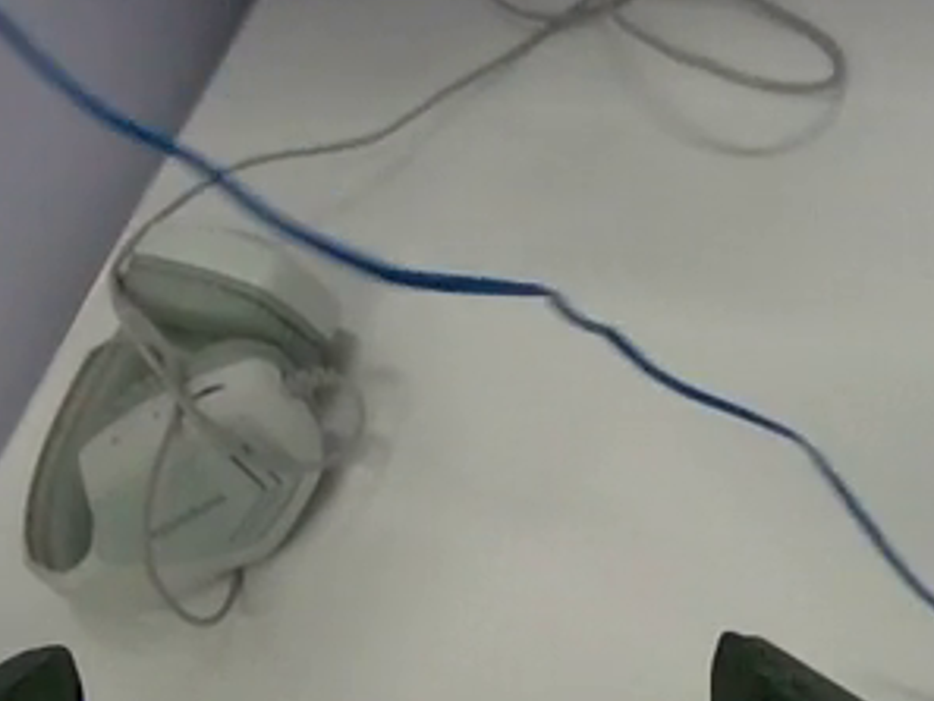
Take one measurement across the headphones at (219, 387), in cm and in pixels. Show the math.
True span ≈ 15.4 cm
Endpoints: (144, 573), (276, 247)
Span in the image = sqrt((276 - 144)^2 + (573 - 247)^2) = 352 px
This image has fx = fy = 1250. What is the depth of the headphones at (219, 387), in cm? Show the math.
Depth = focal length * true span / span in the image = 1250 * 15.4 / 352 = 54.7 cm
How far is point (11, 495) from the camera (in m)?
0.75
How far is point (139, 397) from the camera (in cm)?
52.3
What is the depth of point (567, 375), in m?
0.51
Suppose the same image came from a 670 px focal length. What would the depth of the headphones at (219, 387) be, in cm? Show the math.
Depth = focal length * true span / span in the image = 670 * 15.4 / 352 = 29.3 cm
